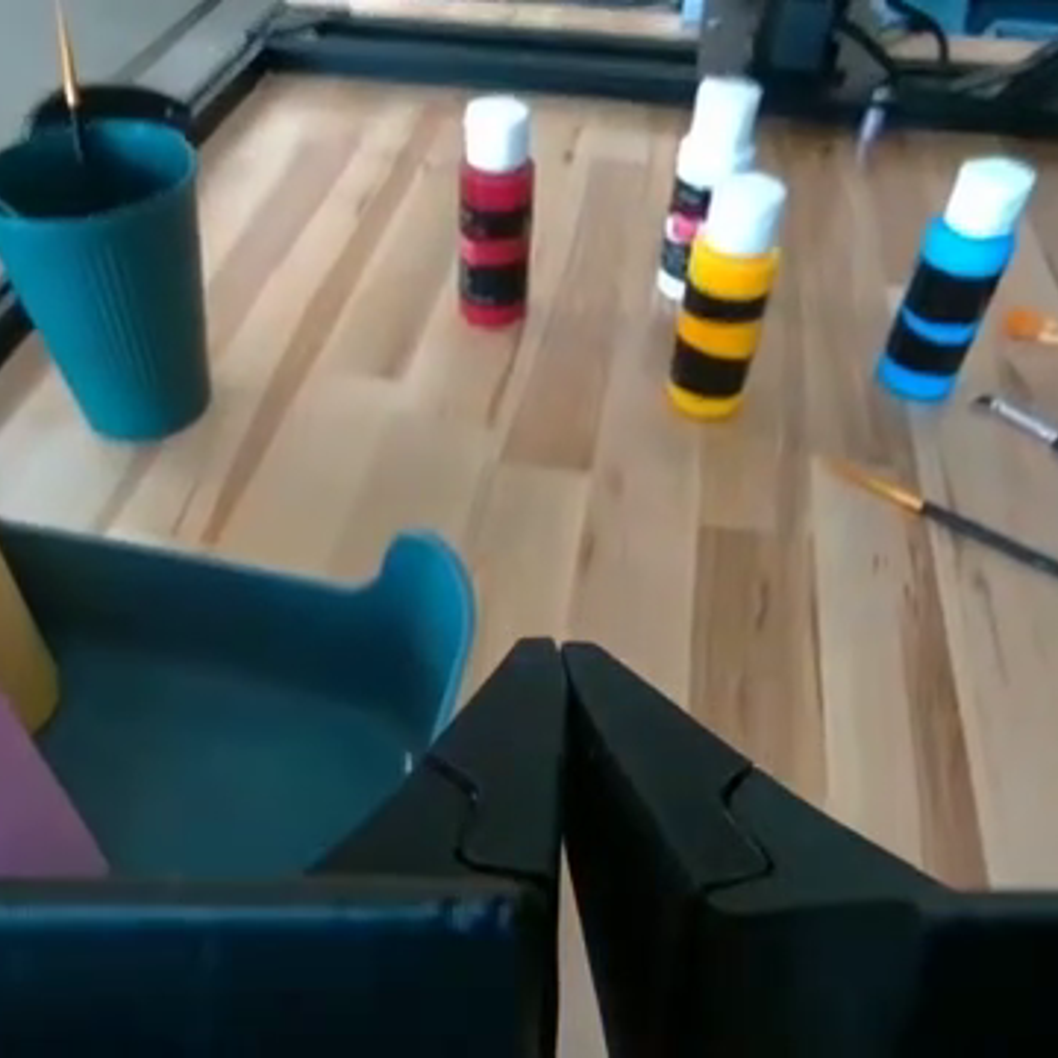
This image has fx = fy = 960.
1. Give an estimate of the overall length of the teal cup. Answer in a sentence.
The real-world length of the teal cup comes to approximately 11.5 cm.
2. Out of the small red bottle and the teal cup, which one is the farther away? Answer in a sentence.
Of the small red bottle and the teal cup, the more remote from the camera is the small red bottle.
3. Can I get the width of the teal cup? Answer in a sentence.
The span of the teal cup from edge to edge is 6.7 cm.
